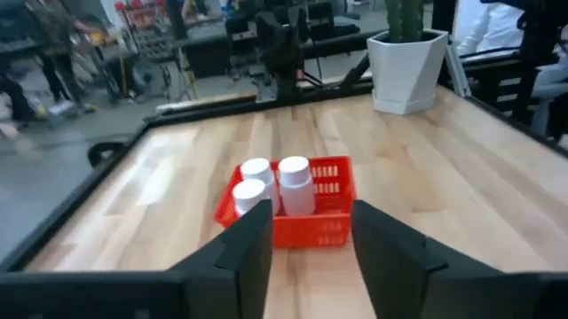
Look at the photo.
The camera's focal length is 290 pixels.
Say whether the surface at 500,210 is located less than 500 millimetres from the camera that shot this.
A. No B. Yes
B
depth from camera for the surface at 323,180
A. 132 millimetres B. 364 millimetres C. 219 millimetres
B
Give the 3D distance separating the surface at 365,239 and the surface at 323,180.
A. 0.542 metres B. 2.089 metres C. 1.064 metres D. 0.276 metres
D
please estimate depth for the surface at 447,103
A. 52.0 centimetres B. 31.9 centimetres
A
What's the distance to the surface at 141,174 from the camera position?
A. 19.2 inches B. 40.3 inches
A
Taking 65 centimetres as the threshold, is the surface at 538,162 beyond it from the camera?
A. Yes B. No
B
